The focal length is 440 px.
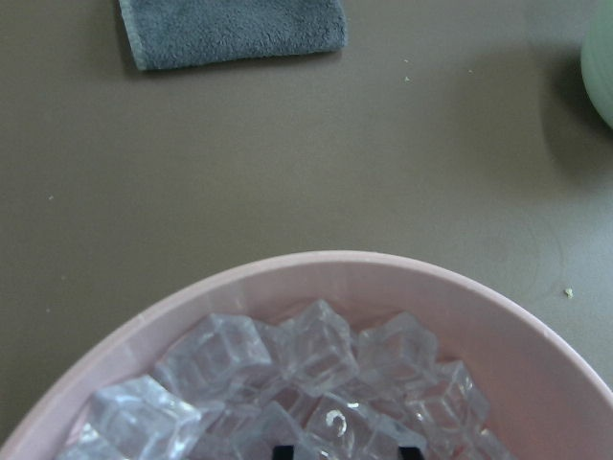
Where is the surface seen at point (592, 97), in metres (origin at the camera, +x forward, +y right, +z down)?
(0.275, 0.177, -0.082)

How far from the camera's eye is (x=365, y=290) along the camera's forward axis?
14.8 centimetres

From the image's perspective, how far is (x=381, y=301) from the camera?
0.154m

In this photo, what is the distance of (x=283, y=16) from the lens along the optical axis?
0.844ft

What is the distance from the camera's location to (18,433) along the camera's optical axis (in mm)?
103

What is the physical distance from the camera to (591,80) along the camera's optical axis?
26.9 cm

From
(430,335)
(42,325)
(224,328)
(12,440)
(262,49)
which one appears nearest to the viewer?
(12,440)

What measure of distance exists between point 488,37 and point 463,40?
2.1 centimetres

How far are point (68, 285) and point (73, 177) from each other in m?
0.054

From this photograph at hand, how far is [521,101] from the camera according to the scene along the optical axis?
0.953 ft

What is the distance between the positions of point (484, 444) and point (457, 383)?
27 mm

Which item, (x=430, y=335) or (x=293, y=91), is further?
(x=293, y=91)

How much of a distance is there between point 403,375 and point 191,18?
8.38 inches

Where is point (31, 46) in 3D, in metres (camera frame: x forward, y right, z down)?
(0.236, -0.148, -0.097)

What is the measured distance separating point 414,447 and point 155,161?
0.179 m

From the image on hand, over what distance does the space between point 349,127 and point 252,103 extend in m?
0.058

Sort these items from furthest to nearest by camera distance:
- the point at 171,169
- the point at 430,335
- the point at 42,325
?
the point at 171,169 → the point at 42,325 → the point at 430,335

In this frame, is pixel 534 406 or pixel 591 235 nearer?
pixel 534 406

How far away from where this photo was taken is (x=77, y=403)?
0.384 feet

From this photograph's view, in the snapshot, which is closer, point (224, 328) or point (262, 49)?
point (224, 328)

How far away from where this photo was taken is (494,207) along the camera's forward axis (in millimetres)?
264

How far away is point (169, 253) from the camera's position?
0.721 ft

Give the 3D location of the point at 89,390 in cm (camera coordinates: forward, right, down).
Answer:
(11.8, -5.8, 4.3)
